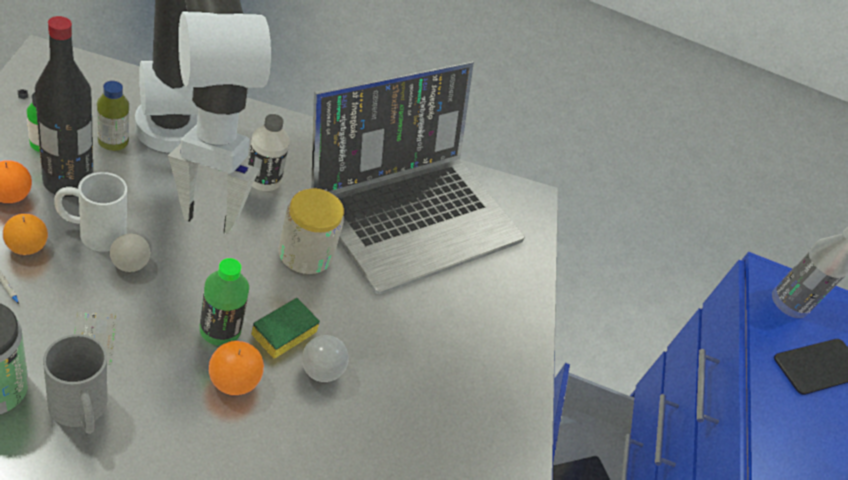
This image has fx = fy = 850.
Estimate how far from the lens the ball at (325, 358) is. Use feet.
approximately 3.9 ft
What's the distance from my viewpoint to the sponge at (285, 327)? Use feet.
approximately 4.1 ft
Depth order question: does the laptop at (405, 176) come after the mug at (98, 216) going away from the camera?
yep
